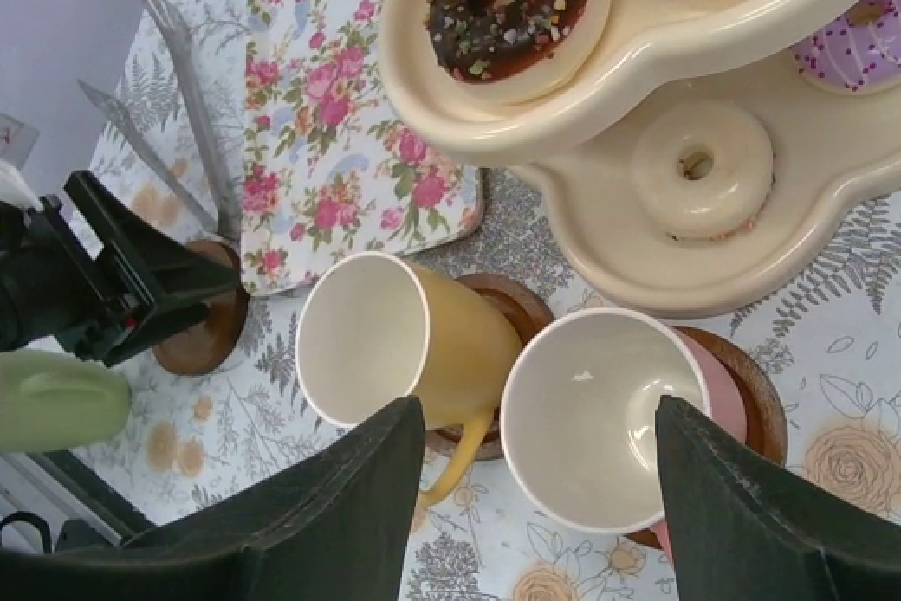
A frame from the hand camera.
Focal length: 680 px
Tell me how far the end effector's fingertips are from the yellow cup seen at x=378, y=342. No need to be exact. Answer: About 8 inches.
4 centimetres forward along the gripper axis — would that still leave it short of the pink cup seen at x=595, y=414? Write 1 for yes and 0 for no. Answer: 1
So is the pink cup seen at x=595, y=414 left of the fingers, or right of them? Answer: My answer: right.
